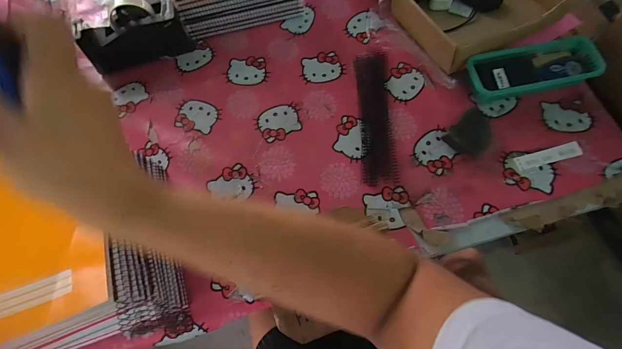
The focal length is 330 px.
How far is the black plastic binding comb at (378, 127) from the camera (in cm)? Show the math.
Opposite edges: (367, 53), (378, 184)
Real span ≈ 24.3 cm
Span in pixels = √((378 - 367)² + (184 - 53)²) = 131 px
Depth = focal length × real span / span in pixels = 330 × 24.3 / 131 = 61.2 cm
